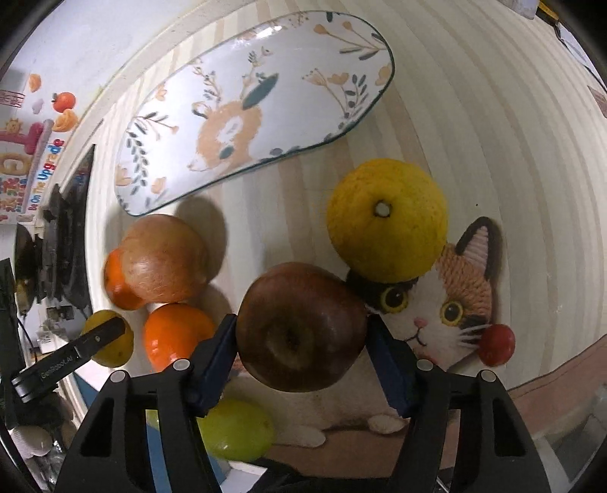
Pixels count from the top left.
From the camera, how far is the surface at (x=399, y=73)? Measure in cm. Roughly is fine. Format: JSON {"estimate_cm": 12}
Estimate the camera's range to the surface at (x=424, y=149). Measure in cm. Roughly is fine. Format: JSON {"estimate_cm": 12}
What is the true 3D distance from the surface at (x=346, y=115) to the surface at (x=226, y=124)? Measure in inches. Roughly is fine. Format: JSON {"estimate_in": 4}
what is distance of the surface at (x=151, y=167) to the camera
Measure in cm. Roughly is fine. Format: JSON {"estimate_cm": 19}
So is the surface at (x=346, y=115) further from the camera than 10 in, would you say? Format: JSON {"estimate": false}
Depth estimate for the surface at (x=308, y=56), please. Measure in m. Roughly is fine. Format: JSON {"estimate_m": 0.14}
